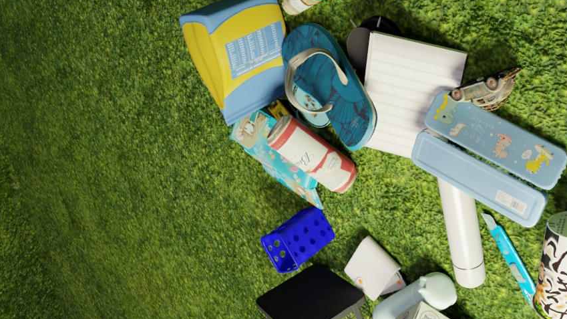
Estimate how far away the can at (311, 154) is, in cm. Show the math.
Edge pixels: (273, 125), (352, 185)
Physical span across the view ≈ 17.7 cm
Span in pixels = √((352 − 273)² + (185 − 125)²) = 99 px
Focal length ≈ 610 px
Distance from the camera = focal length × physical span / span in pixels = 610 × 17.7 / 99 = 109.1 cm
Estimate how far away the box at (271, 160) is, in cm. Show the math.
Edge pixels: (232, 124), (322, 208)
Physical span across the view ≈ 24.8 cm
Span in pixels = √((322 − 232)² + (208 − 124)²) = 123 px
Distance from the camera = focal length × physical span / span in pixels = 610 × 24.8 / 123 = 123.0 cm
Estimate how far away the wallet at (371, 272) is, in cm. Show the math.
Edge pixels: (359, 243), (404, 287)
Physical span across the view ≈ 12.1 cm
Span in pixels = √((404 − 359)² + (287 − 243)²) = 63 px
Distance from the camera = focal length × physical span / span in pixels = 610 × 12.1 / 63 = 117.2 cm
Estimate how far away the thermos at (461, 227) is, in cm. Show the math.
Edge pixels: (454, 186), (472, 288)
Physical span across the view ≈ 16.3 cm
Span in pixels = √((472 − 454)² + (288 − 186)²) = 104 px
Distance from the camera = focal length × physical span / span in pixels = 610 × 16.3 / 104 = 95.6 cm
